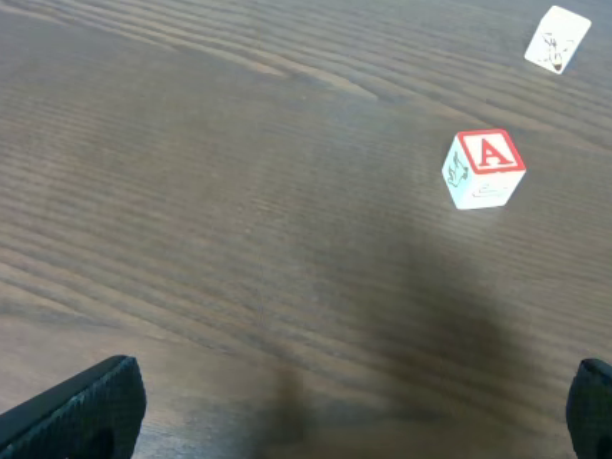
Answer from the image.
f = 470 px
The physical width of the block located at 484,172 comes out to 43 mm.
The block located at 484,172 lies at roughly 230 mm from the camera.
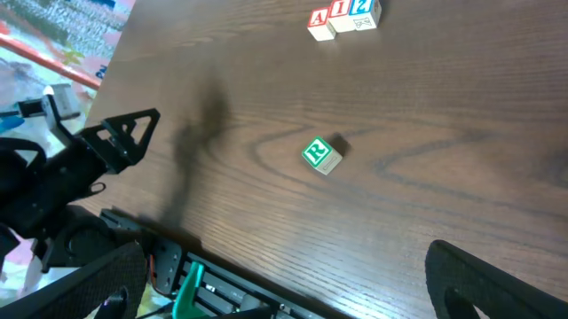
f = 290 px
The block located at 322,156 lies at roughly 325 mm from the camera.
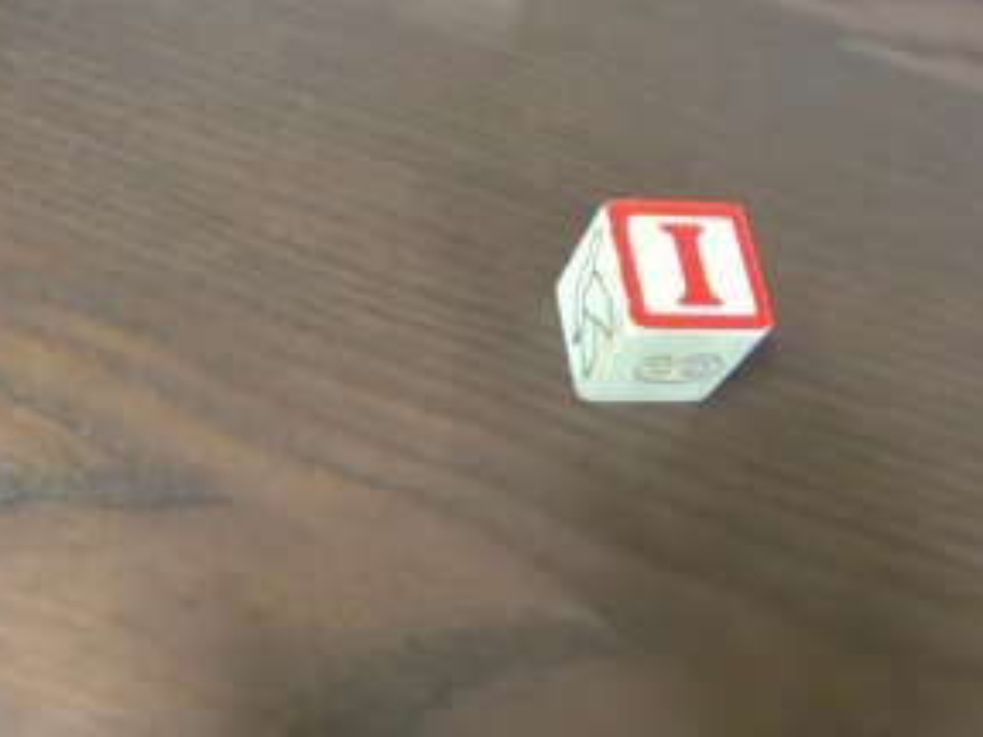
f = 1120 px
The block located at 666,310 lies at roughly 209 mm from the camera.
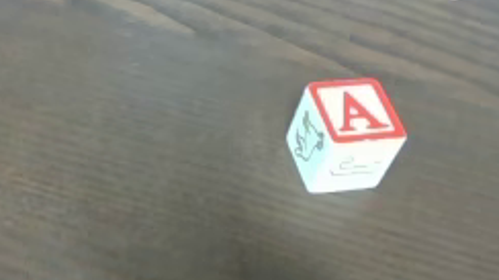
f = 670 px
The block located at 346,135 lies at roughly 231 mm from the camera.
